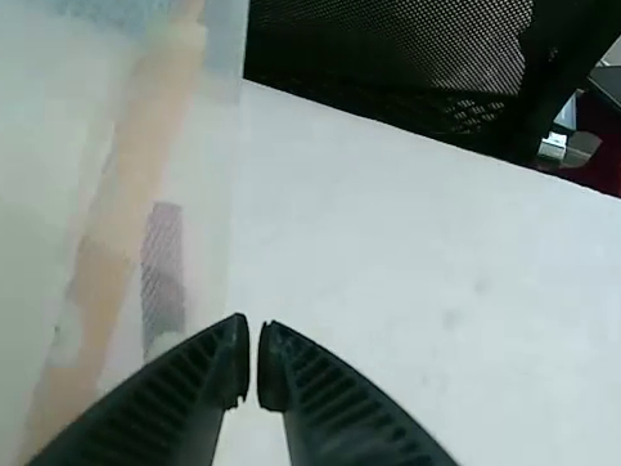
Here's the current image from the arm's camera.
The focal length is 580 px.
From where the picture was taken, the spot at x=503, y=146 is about 607 mm away.
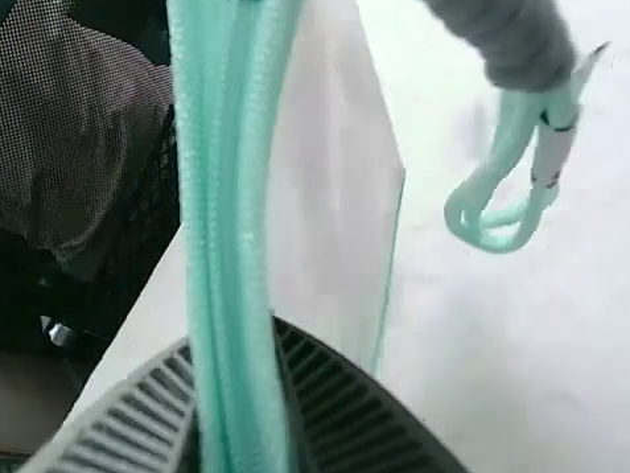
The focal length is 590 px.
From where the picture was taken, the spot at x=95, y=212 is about 832 mm away.
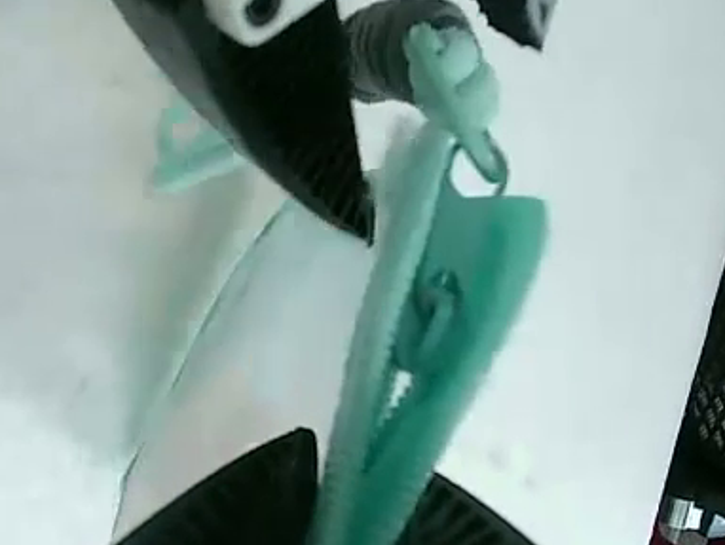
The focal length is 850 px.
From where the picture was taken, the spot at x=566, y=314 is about 477 mm away.
